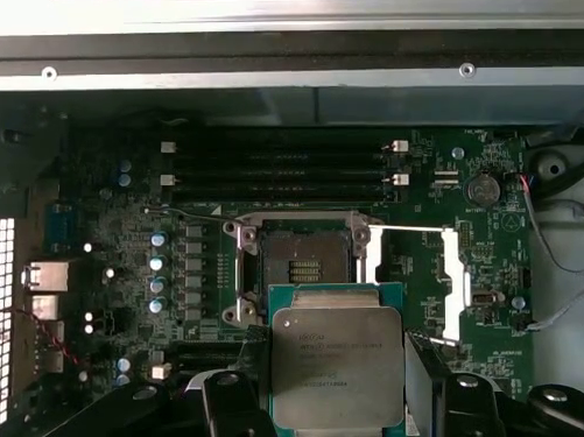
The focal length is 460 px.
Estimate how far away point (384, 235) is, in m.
0.294
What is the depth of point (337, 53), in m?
0.151
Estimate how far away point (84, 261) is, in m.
0.285
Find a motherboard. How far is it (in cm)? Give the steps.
Pixel: (182, 220)
Opposite edges: (69, 261), (528, 260)
Size in pixels = √((528 − 69)² + (261 − 260)²) = 459 px
Real size ≈ 28.4 cm
Distance = focal length × real size ÷ size in pixels = 460 × 28.4 ÷ 459 = 28.5 cm
